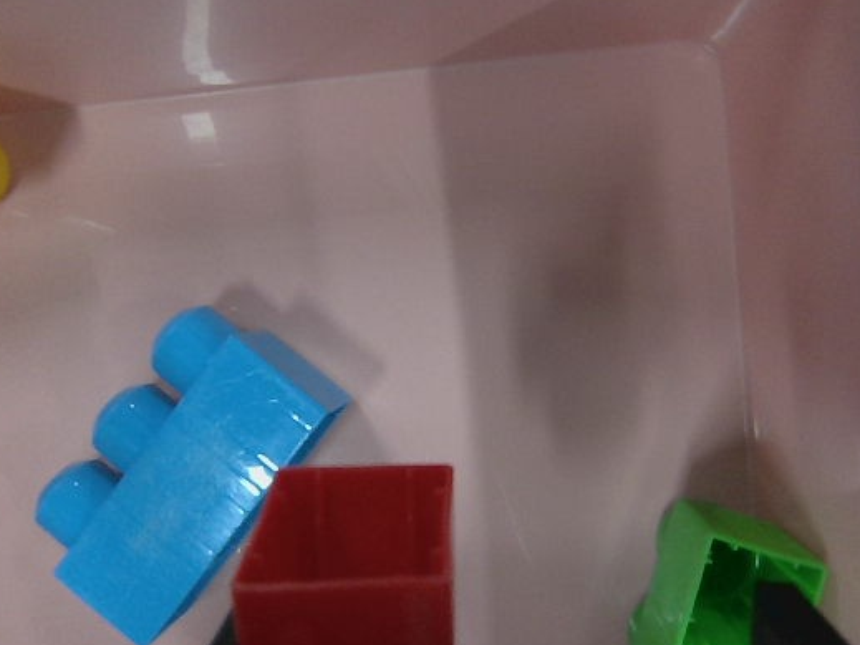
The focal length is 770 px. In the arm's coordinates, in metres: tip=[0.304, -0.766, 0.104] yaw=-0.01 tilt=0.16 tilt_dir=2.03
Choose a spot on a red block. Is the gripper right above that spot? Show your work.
Red block: at (340, 639)
Spot straight below the gripper: (514, 506)
Gap right in the picture ~ -0.026 m
Gap up in the picture ~ 0.009 m (measured parallel to the ground, though from here the point appears below the landing spot)
Picture right, in the arm's axes = (cos(yaw), sin(yaw)) = (cos(-0.01), sin(-0.01)) = (1.000, -0.010)
Picture up, in the arm's axes = (-sin(yaw), cos(yaw)) = (0.010, 1.000)
Move = gap right * picture right + gap up * picture up = -0.026 * (1.000, -0.010) + 0.009 * (0.010, 1.000) = (-0.026, 0.009) m
Target = tip + move = (0.304, -0.766) + (-0.026, 0.009) = (0.278, -0.757) m
Length of the move = sqrt((-0.026)**2 + 0.009**2) = 0.028 m
Lined up (within 0.02 m)? 0.028 >= 0.02, so no
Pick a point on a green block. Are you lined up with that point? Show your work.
Green block: at (690, 630)
Spot straight below the gripper: (514, 506)
Gap right in the picture ~ 0.046 m
Gap up in the picture ~ -0.024 m
Picture right, in the arm's axes = (cos(yaw), sin(yaw)) = (cos(-0.01), sin(-0.01)) = (1.000, -0.010)
Picture up, in the arm's axes = (-sin(yaw), cos(yaw)) = (0.010, 1.000)
Move = gap right * picture right + gap up * picture up = 0.046 * (1.000, -0.010) + (-0.024) * (0.010, 1.000) = (0.046, -0.024) m
Target = tip + move = (0.304, -0.766) + (0.046, -0.024) = (0.350, -0.790) m
Length of the move = sqrt(0.046**2 + (-0.024)**2) = 0.052 m
Lined up (within 0.02 m)? 0.052 >= 0.02, so no
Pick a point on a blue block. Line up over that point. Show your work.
Blue block: at (148, 519)
Spot straight below the gripper: (514, 506)
Gap right in the picture ~ -0.110 m
Gap up in the picture ~ 0.004 m
Picture right, in the arm's axes = (cos(yaw), sin(yaw)) = (cos(-0.01), sin(-0.01)) = (1.000, -0.010)
Picture up, in the arm's axes = (-sin(yaw), cos(yaw)) = (0.010, 1.000)
Move = gap right * picture right + gap up * picture up = -0.110 * (1.000, -0.010) + 0.004 * (0.010, 1.000) = (-0.110, 0.005) m
Target = tip + move = (0.304, -0.766) + (-0.110, 0.005) = (0.194, -0.761) m
Length of the move = sqrt((-0.110)**2 + 0.005**2) = 0.110 m
Already lined up (within 0.02 m)? 0.110 >= 0.02, so no
